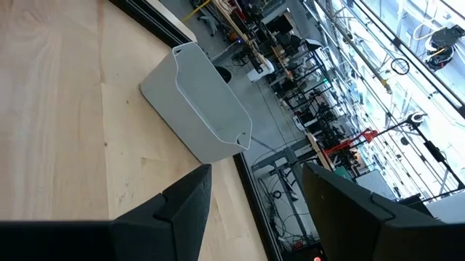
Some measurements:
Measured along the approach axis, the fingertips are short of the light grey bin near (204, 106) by 0.380 metres.
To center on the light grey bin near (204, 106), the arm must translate left.
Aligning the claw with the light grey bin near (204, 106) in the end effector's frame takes 0.073 metres to the left and 0.066 metres down.
